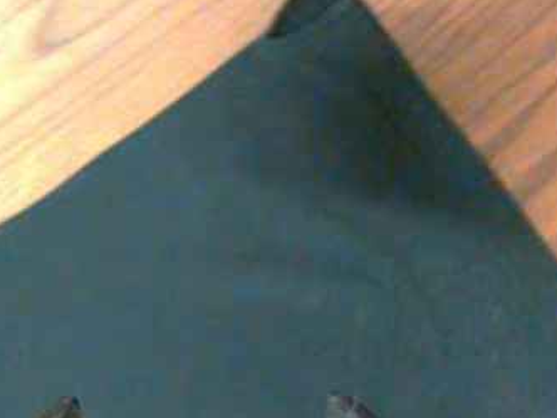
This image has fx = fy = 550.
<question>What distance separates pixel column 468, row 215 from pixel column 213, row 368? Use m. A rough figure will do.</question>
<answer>about 0.13 m</answer>
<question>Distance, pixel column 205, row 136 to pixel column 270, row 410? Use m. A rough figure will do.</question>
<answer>about 0.14 m</answer>
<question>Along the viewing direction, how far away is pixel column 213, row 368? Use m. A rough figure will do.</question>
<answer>about 0.26 m</answer>
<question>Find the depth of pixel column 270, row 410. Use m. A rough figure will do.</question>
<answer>about 0.24 m</answer>
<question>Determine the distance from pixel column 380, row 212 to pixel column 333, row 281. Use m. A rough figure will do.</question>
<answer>about 0.04 m</answer>
